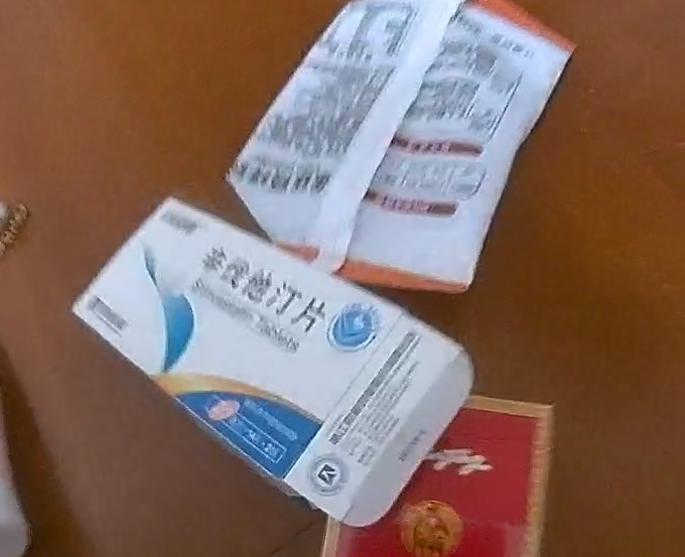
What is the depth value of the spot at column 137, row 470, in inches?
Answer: It's about 6.8in away.
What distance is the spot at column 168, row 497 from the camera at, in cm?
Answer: 16.8cm, roughly.
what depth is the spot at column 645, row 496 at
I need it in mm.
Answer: Its depth is about 156mm.
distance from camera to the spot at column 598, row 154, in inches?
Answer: Estimated at 8.3in.
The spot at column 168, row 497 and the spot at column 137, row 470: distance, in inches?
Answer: approx 0.5in
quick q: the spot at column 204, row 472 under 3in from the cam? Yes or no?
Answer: No
